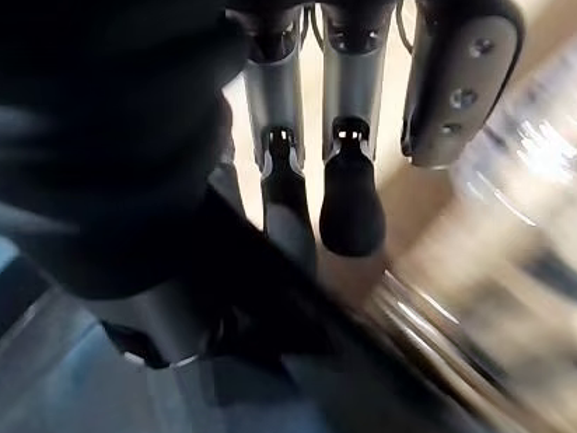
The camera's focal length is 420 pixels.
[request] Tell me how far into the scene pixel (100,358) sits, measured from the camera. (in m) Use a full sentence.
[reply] Pixel (100,358) has a depth from the camera of 0.128 m.
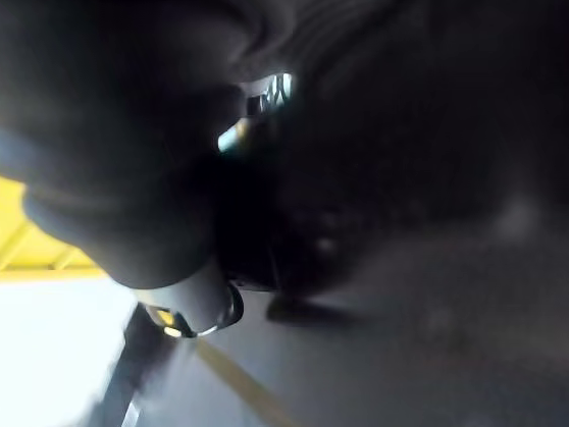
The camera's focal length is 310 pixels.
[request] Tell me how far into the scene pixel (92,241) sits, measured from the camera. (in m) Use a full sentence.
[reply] Pixel (92,241) has a depth from the camera of 0.065 m.
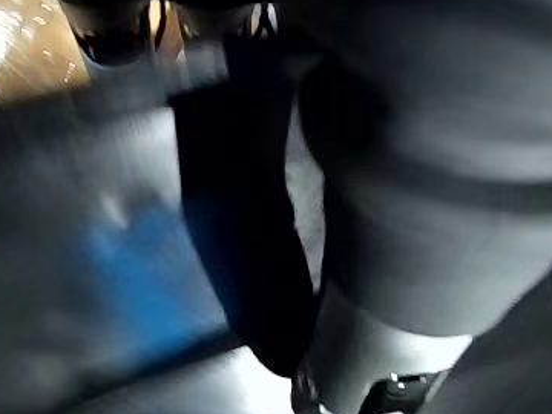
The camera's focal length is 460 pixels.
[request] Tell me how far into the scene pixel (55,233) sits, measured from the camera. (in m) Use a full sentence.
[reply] Pixel (55,233) has a depth from the camera of 0.136 m.
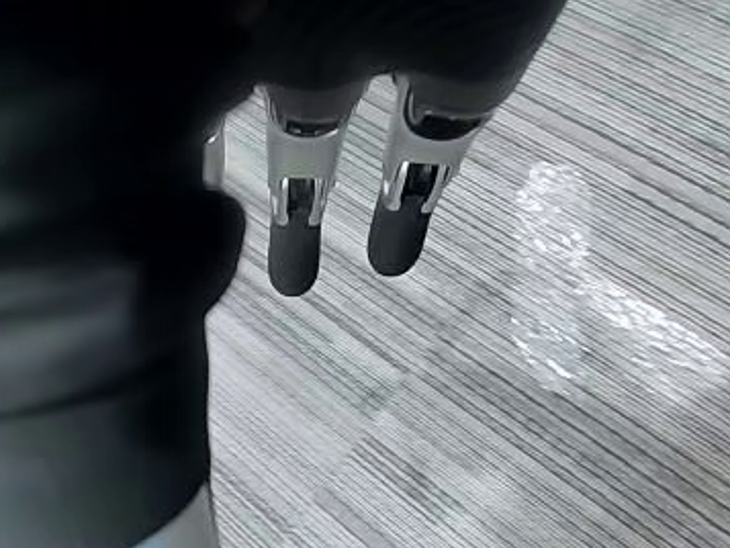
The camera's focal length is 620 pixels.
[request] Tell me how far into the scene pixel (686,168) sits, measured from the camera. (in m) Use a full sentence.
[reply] Pixel (686,168) has a depth from the camera of 0.584 m.
